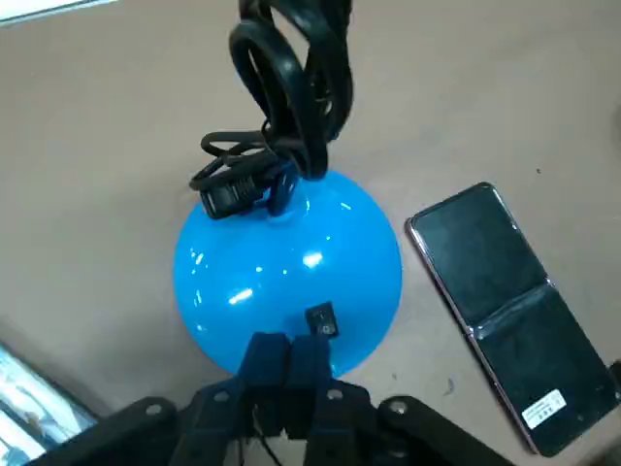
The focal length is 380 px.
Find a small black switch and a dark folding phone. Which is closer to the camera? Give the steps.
Small black switch: at (322, 318), depth ≈ 19.7 cm
Dark folding phone: at (514, 321), depth ≈ 24.4 cm
Compare the depths: 19.7 < 24.4
Answer: small black switch
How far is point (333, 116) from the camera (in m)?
0.089
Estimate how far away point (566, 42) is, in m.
0.322
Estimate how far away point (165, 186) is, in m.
0.236
